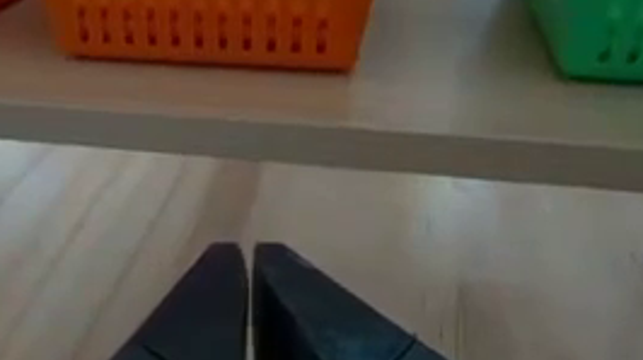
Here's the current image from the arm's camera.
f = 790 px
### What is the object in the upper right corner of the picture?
It is a green plastic basket with slots in its side.

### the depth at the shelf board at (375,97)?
Somewhere near 9 inches.

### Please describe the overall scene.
The view shows a light wooden shelf whose front edge runs across the picture, with an orange slotted basket and a green one standing on it and a small bit of something red at the upper left corner. Below the shelf edge is a pale wood-grained surface. The dark, pointed fingers of the gripper extend into view from the bottom, and the image is somewhat blurry.

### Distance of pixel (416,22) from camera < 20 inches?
Yes.

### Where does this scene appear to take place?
At a set of wooden shelves.

